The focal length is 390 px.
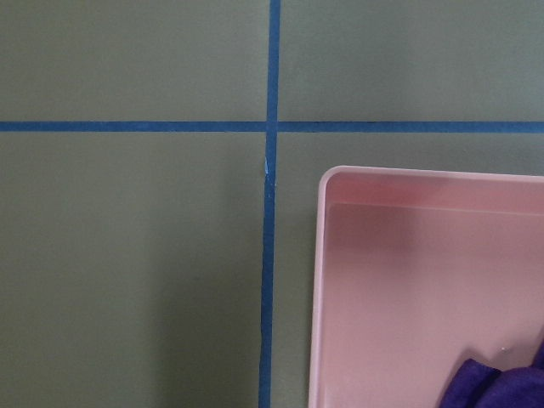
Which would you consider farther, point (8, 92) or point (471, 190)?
point (8, 92)

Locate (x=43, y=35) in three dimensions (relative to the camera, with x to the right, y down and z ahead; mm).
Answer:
(-228, -167, 389)

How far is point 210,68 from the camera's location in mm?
373

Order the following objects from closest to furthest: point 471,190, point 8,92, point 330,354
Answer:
point 471,190, point 330,354, point 8,92

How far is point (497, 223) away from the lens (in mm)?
336

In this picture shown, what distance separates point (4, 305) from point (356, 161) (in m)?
0.349

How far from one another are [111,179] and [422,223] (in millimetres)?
284

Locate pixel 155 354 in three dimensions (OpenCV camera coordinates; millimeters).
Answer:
(-104, 133, 346)

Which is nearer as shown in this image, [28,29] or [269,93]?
[269,93]

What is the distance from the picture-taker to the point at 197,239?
1.166ft

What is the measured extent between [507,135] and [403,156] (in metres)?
0.092

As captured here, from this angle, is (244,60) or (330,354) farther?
(244,60)

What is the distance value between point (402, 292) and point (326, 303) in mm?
65

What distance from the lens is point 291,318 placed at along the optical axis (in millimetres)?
342

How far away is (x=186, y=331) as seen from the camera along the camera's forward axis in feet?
1.138

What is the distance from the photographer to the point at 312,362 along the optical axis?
242 millimetres

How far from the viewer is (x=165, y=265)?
355 mm

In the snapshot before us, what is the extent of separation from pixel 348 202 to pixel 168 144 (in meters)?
0.174

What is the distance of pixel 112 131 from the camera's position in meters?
0.373

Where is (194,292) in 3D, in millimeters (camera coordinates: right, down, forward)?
(-70, 80, 350)

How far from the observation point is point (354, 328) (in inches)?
13.15

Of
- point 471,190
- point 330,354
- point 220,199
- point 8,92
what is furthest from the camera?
point 8,92

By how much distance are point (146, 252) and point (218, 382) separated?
13.0 centimetres
